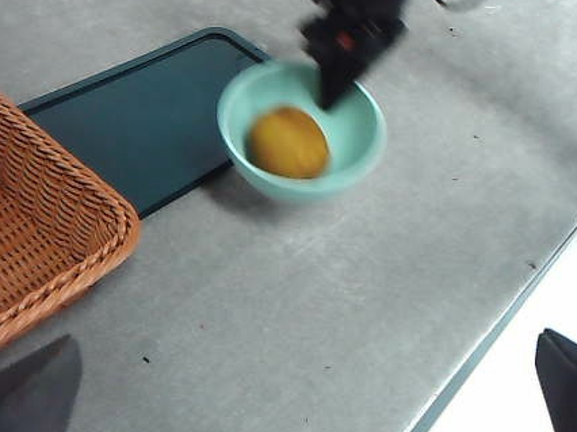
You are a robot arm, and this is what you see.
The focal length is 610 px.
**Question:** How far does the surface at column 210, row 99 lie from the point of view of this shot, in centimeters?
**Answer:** 59.7 cm from the camera.

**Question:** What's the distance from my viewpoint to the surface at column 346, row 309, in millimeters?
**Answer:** Looks like 460 mm.

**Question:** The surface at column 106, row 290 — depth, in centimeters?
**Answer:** It's roughly 44.5 cm from the lens.

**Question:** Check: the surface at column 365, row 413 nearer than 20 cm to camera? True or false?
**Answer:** False.

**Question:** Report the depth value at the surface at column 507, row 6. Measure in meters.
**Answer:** Its depth is about 0.813 m.

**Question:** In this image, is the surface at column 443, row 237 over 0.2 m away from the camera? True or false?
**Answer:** True.

